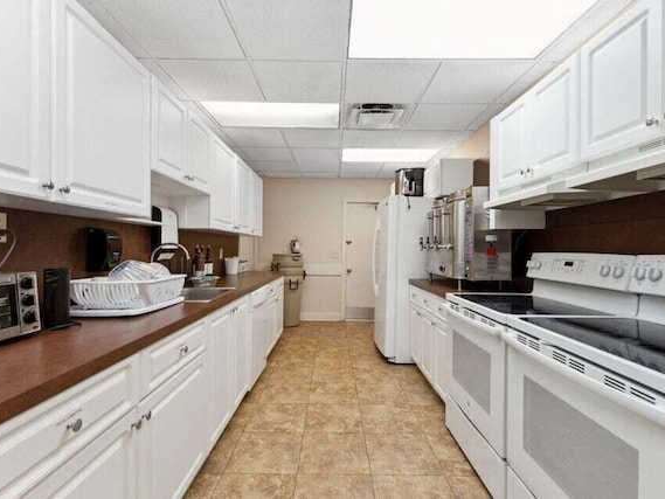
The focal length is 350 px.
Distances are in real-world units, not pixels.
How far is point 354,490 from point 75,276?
174 cm

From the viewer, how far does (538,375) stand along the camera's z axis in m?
1.29

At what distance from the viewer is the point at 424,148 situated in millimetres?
4159

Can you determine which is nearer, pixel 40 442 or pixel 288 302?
pixel 40 442

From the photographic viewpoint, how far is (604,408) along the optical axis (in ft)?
3.18

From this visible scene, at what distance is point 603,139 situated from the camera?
1.41 meters

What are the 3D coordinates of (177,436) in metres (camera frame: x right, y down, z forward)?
(-0.65, 0.78, 1.46)

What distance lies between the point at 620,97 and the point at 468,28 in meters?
1.04

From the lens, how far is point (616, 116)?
4.41 ft

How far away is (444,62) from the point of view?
2.24m

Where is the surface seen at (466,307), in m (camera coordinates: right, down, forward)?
(0.76, 0.33, 1.96)

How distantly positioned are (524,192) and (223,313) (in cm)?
181

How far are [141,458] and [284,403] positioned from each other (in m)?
1.57

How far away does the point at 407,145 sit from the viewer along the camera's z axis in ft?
13.0

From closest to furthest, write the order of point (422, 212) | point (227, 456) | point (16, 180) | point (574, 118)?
1. point (16, 180)
2. point (574, 118)
3. point (227, 456)
4. point (422, 212)

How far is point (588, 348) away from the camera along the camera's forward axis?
102 cm

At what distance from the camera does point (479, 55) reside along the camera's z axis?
7.12 feet

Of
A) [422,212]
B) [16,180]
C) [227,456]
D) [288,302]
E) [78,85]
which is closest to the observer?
[16,180]

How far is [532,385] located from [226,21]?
2291mm

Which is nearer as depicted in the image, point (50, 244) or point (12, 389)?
point (12, 389)

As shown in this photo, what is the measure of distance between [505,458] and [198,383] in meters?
1.45

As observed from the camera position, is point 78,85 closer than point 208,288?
Yes

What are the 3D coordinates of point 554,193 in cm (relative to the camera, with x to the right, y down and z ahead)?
(104, -26, 161)
